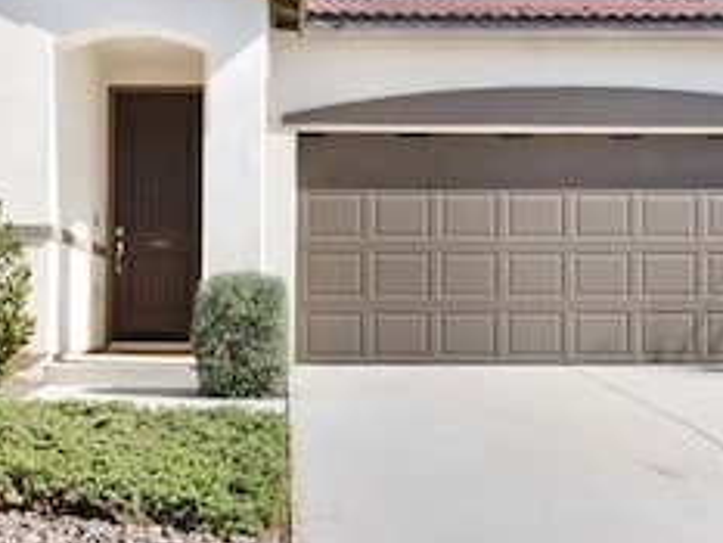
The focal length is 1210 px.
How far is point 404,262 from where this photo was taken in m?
12.6

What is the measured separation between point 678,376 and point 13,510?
23.9 ft

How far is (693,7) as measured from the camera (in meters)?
13.4

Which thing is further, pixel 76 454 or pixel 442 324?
pixel 442 324

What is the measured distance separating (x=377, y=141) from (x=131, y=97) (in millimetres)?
2613

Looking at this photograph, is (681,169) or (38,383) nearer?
(38,383)

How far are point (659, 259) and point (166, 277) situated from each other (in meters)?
5.14

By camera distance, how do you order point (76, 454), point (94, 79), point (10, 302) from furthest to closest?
point (94, 79) > point (10, 302) > point (76, 454)

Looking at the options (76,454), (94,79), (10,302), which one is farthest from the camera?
(94,79)

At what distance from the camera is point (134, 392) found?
31.7ft

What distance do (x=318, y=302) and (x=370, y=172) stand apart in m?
1.45

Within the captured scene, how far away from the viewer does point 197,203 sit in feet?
42.1

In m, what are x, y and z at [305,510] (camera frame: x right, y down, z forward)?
(-0.30, 1.26, 6.47)

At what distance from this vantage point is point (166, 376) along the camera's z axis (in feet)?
34.6

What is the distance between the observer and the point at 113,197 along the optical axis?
12.7m

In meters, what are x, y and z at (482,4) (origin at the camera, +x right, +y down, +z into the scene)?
(1.38, -3.08, 14.04)

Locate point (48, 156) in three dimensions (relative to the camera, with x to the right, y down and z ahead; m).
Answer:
(-2.71, -0.99, 10.31)

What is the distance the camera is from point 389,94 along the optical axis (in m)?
12.5

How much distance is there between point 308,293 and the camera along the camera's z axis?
12444 millimetres

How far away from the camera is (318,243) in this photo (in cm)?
1250

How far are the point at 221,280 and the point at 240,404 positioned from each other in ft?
3.74

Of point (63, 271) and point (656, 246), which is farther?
point (656, 246)

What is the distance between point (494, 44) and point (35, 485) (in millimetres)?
7988
